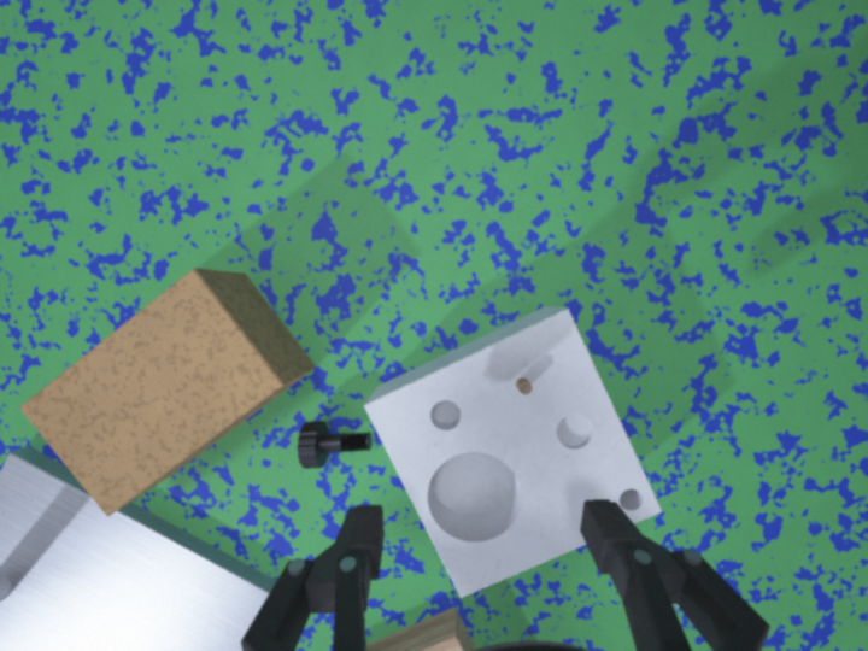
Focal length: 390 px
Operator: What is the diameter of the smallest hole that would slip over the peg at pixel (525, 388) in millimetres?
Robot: About 6 mm.
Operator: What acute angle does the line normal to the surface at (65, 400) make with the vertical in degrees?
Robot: About 0°.
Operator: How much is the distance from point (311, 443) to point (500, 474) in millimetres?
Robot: About 97 mm.
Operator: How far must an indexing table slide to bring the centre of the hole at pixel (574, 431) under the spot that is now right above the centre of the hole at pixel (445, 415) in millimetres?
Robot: About 58 mm.
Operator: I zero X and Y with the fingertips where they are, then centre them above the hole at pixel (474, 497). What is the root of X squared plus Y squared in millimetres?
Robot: About 11 mm.
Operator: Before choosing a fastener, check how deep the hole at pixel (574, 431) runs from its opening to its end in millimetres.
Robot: About 4 mm.
